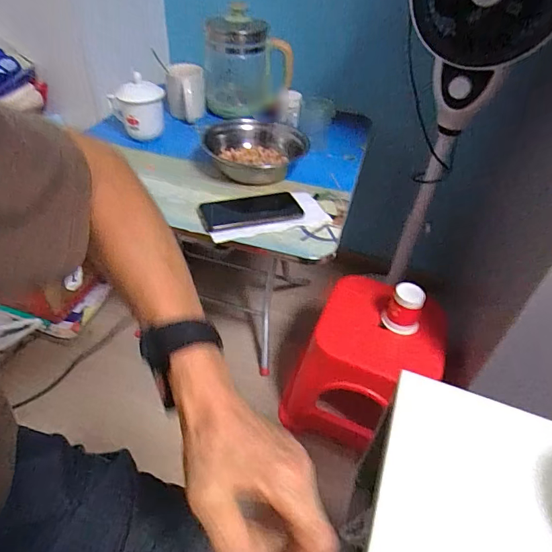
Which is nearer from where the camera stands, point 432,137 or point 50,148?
point 50,148

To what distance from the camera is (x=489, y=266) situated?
1.037m

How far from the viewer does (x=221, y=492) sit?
0.829ft

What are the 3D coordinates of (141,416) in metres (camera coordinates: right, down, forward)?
(-0.321, 0.334, 0.987)

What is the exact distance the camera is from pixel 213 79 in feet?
3.102

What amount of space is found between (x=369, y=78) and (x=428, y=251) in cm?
45.9

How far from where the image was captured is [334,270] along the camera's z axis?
1226 millimetres

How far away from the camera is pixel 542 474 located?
19.21 inches

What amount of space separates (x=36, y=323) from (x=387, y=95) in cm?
96.4

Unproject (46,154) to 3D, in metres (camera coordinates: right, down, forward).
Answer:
(-0.149, -0.079, 0.261)

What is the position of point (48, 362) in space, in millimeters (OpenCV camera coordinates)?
(-577, 218, 1039)

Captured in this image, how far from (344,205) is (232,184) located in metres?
0.203

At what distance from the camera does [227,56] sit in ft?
2.721

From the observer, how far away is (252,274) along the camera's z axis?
114.7cm

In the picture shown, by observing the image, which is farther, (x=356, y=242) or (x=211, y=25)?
(x=356, y=242)

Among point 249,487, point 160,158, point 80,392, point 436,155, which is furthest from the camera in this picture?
point 80,392

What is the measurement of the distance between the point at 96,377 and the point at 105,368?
0.098ft

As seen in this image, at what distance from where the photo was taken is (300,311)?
1238 mm

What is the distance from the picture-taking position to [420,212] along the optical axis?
1015 mm

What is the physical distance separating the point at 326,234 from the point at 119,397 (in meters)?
0.675

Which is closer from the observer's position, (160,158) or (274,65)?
(160,158)

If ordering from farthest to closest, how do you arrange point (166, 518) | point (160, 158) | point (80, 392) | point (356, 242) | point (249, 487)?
point (356, 242) > point (80, 392) > point (160, 158) > point (166, 518) > point (249, 487)

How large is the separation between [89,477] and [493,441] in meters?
0.459
